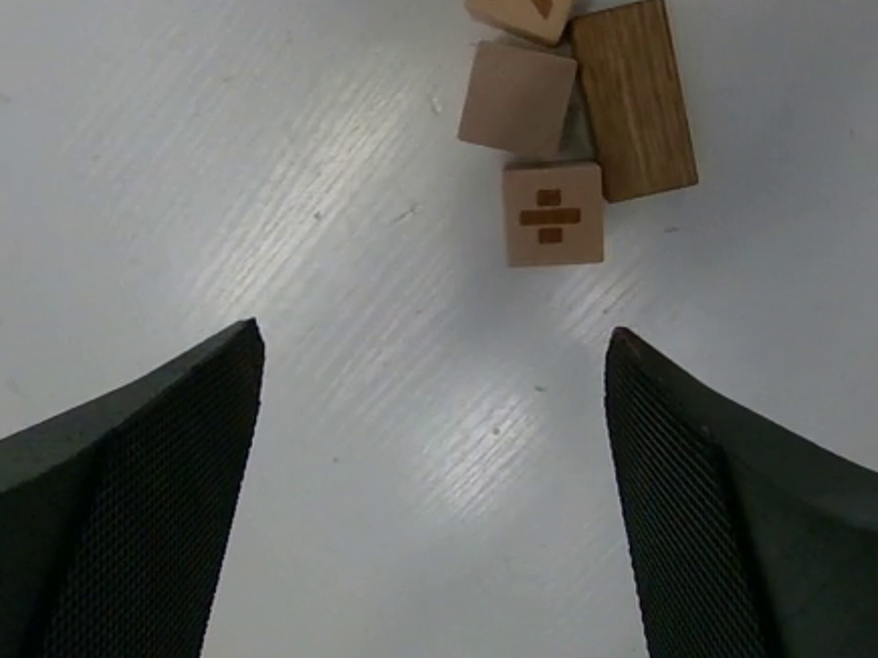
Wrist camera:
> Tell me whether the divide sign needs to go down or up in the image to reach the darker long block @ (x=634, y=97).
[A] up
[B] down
[A] up
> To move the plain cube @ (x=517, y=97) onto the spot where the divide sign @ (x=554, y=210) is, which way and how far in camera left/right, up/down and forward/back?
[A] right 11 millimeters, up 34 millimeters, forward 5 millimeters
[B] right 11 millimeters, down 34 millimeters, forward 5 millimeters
[B] right 11 millimeters, down 34 millimeters, forward 5 millimeters
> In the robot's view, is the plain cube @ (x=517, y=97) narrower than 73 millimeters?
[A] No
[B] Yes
[B] Yes
